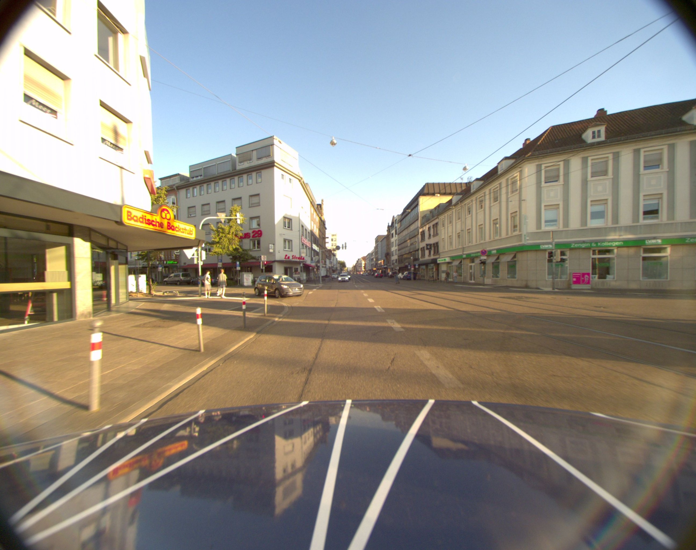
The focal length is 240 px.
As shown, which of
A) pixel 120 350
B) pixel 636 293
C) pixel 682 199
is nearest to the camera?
pixel 120 350

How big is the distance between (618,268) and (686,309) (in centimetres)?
1234

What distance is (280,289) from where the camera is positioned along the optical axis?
578 inches

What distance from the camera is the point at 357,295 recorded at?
1602 centimetres

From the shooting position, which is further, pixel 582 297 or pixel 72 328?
pixel 582 297

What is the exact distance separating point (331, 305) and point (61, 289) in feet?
28.9

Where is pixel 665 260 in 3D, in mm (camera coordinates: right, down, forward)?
(23187, -1224, 17934)

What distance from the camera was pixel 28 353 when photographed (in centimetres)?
473

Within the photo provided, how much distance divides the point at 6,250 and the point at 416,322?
23983 mm

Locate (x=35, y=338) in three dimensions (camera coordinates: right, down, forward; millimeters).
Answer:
(-7173, 1382, 5575)

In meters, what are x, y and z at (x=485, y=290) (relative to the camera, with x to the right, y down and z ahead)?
(10.44, 1.01, 18.81)

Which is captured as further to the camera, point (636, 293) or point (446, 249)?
point (446, 249)

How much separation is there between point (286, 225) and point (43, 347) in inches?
1233

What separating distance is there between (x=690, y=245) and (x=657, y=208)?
3.23m

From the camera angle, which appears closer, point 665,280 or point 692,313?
point 692,313

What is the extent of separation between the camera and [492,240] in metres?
26.5

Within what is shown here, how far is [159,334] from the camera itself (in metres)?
6.38

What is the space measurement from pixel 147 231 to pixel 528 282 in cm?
2580

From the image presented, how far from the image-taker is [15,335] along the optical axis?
5528 millimetres

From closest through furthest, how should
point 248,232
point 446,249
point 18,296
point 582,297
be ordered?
point 18,296 → point 582,297 → point 248,232 → point 446,249

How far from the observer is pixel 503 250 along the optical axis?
938 inches

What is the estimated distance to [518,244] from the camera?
73.4ft

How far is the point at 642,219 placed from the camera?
728 inches
